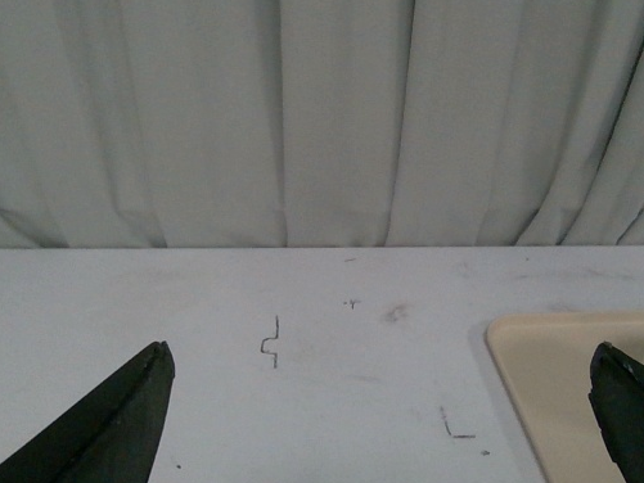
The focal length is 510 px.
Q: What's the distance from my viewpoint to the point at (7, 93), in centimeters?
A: 48.4
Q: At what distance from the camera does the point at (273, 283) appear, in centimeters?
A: 56.4
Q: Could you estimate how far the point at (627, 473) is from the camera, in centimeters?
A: 8.9
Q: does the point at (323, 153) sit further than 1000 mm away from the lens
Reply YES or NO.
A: NO.
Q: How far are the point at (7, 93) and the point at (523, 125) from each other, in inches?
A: 20.3
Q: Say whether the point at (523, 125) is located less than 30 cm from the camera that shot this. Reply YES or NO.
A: NO.
